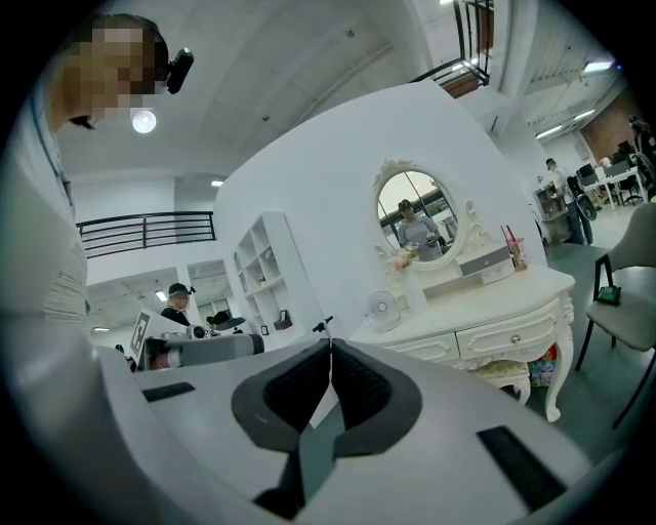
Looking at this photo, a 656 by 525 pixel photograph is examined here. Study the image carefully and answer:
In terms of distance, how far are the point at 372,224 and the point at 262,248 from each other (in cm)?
104.8

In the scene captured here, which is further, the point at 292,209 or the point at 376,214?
the point at 292,209

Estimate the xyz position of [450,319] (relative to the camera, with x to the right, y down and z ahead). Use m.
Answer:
(0.464, 0.213, 0.489)

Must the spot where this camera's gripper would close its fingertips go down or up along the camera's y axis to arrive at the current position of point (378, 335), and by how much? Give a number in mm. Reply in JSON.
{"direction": "down", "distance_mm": 274}

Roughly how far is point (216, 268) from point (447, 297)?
4209 mm

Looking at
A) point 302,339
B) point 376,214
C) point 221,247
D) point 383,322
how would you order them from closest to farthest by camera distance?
point 383,322
point 376,214
point 302,339
point 221,247

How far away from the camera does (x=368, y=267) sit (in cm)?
106.2

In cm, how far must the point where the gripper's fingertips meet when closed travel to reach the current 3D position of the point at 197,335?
17.3

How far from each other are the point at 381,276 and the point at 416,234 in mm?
352

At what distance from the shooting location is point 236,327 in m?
2.134

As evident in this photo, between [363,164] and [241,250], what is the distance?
1616mm

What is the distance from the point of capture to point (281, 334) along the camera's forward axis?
1426mm

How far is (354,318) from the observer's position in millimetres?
1197

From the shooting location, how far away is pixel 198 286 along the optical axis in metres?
3.511

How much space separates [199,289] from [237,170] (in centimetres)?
339.0

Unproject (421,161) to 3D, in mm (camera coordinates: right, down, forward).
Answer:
(527, -589, 716)

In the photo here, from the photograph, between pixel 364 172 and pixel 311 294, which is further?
pixel 311 294

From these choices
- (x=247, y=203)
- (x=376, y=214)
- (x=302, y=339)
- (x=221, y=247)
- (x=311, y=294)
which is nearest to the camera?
(x=376, y=214)

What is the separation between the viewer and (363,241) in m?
1.057

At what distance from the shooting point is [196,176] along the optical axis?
3.077m

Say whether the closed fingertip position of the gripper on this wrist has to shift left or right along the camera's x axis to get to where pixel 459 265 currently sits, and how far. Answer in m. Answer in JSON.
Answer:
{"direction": "right", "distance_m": 0.594}

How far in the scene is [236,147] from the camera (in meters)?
3.007

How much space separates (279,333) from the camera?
150.1 cm

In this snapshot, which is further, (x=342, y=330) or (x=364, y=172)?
(x=342, y=330)

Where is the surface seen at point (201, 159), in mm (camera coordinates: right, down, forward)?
(-3272, -2670, 2811)

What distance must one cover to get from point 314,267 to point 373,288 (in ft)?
1.866

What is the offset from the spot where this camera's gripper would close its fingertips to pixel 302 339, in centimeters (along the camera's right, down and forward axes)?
(-21.1, 56.0, 106.2)
